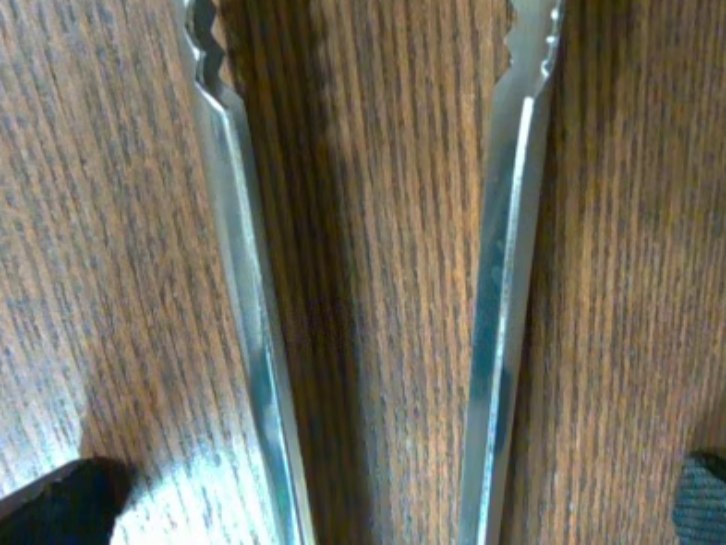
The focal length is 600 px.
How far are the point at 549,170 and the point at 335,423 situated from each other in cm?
4.9

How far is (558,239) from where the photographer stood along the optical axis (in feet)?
0.267

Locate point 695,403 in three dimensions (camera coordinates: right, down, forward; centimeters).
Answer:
(5.2, 2.0, 9.0)

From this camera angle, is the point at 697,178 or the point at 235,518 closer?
the point at 697,178

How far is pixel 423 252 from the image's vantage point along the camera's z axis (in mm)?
83

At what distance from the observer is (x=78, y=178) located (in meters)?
0.081

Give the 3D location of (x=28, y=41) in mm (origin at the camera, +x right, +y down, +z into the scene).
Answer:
(-41, -28, 75)

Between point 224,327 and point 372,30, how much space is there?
45mm

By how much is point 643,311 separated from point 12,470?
0.332ft

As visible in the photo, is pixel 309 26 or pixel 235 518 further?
pixel 235 518

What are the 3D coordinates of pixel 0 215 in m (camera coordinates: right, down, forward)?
(-0.049, -0.008, 0.083)

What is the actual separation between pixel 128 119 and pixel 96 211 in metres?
0.013

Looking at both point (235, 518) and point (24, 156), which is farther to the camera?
point (235, 518)

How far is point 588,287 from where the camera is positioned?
8.4 cm

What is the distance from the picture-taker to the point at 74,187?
81mm

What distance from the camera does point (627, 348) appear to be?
0.284 feet

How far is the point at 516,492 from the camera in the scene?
0.316ft

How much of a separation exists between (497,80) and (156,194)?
4.7 cm

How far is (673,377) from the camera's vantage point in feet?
0.290

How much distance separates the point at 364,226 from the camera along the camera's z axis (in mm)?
82
